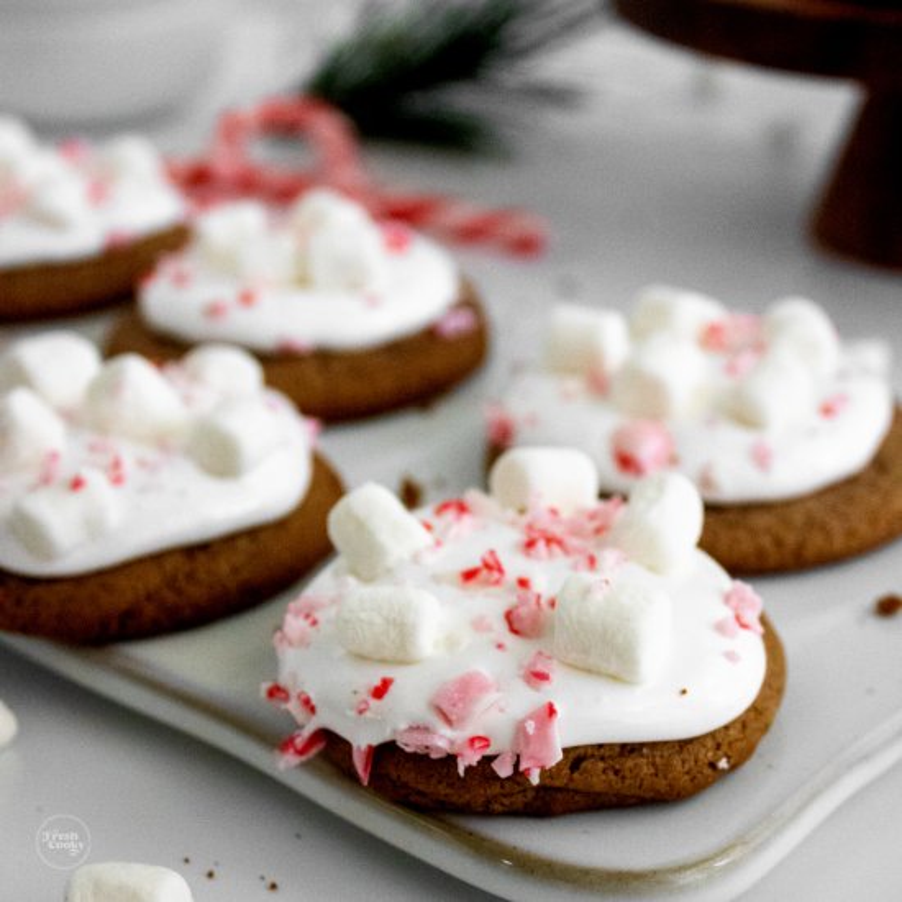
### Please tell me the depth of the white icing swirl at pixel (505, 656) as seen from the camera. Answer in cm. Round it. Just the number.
29

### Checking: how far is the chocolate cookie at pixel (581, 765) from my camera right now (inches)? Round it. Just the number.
11

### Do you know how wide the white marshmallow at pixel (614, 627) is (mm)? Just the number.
15

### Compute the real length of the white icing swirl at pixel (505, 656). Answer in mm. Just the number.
61

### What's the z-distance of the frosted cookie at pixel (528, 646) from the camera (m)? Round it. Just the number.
0.29

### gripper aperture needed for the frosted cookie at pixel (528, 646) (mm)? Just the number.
64

